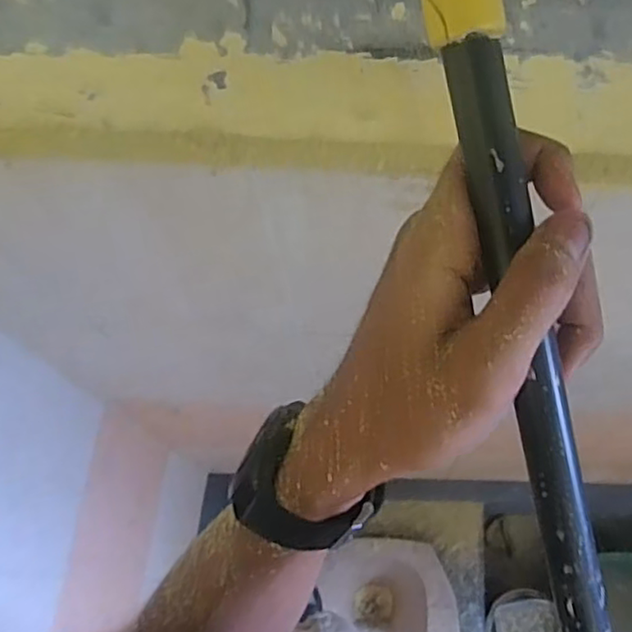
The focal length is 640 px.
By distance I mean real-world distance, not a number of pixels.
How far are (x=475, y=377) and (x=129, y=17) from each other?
22.8cm

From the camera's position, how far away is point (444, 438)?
0.211m

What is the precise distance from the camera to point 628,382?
957mm

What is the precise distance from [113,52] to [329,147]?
0.114 metres

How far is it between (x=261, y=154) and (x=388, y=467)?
0.694 feet

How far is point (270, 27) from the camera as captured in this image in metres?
0.295

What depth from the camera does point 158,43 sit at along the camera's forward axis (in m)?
0.313

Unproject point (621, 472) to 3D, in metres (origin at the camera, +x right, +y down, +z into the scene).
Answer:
(0.559, 0.285, 1.104)

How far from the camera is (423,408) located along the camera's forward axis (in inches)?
8.27

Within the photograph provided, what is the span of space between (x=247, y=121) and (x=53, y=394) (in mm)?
491

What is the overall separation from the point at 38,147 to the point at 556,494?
1.117 feet

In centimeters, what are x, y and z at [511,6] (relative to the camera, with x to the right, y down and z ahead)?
(8.5, -13.4, 26.7)

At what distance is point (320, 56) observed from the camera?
30.7 centimetres

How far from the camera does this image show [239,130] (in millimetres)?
360

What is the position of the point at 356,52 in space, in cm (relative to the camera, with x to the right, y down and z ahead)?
(2.1, -12.3, 30.0)

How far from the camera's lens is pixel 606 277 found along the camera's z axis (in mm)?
886

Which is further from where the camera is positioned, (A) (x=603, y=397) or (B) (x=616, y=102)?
(A) (x=603, y=397)

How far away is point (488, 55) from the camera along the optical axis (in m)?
0.191

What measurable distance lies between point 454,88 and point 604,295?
818mm
